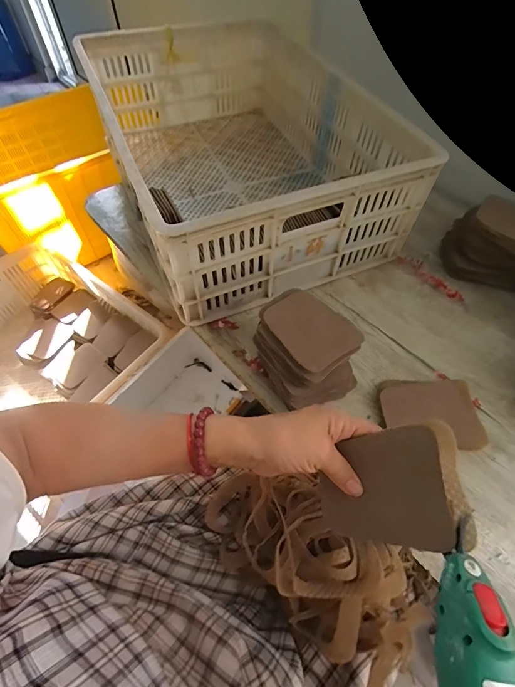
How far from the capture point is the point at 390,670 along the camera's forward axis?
1.158ft

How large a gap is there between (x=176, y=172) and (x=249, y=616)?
0.80m

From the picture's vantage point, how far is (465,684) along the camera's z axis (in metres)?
0.19

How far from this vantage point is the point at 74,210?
1.25 m

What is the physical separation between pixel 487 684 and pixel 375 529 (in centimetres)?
11.1

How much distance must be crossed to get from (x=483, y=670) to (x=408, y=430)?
14.1cm

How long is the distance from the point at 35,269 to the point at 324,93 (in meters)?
1.11

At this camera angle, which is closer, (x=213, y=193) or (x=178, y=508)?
(x=178, y=508)

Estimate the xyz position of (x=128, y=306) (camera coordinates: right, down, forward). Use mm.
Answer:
(-384, -111, 1056)

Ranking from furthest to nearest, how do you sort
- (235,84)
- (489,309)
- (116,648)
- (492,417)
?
(235,84)
(489,309)
(492,417)
(116,648)

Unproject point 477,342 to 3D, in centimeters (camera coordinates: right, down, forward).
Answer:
(33.6, -0.1, 54.2)

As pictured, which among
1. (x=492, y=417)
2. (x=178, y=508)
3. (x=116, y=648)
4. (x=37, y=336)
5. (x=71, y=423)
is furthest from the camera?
(x=37, y=336)

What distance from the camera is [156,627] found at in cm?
29.9

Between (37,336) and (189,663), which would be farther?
(37,336)

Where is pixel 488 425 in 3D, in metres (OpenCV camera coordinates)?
(0.304, 0.107, 0.465)

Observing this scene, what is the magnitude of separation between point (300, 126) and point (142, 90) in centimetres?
37.1

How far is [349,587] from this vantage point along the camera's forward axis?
0.32 m

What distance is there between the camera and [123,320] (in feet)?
3.55

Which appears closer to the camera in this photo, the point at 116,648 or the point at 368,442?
the point at 116,648

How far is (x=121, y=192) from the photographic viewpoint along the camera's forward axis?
2.375ft

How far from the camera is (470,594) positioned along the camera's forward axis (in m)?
0.21

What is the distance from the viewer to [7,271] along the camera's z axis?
3.949 feet

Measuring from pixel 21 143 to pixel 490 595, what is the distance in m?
1.97
